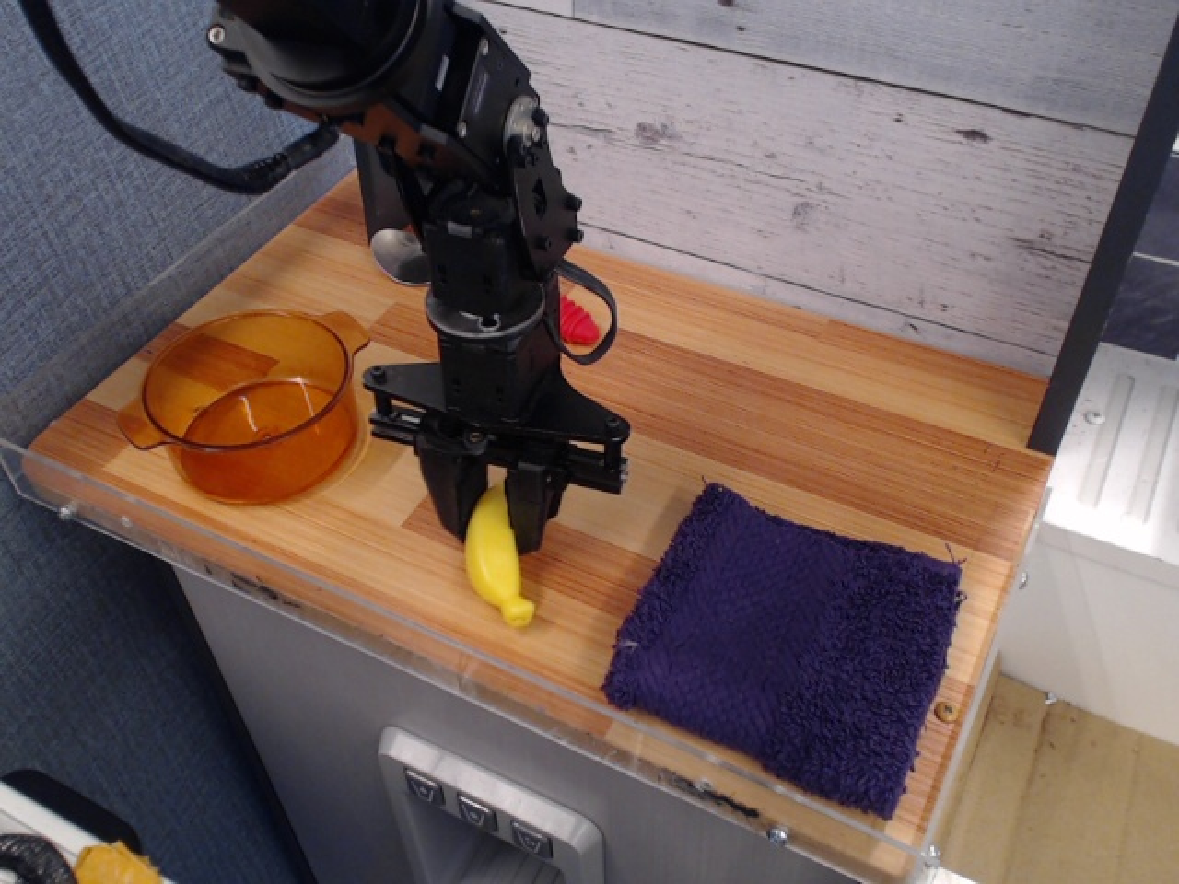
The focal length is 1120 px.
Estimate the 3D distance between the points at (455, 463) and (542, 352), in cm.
5.5
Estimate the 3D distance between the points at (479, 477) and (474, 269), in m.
0.117
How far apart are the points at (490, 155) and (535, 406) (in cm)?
11.4
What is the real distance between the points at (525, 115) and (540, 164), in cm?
2.0
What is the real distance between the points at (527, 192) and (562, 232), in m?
0.036
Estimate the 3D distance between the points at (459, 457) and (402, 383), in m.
0.034
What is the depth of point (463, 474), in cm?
43.0
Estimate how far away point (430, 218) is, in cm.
34.9
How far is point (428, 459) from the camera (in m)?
0.418
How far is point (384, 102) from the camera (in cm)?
26.7
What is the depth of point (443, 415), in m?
0.416
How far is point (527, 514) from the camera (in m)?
0.419
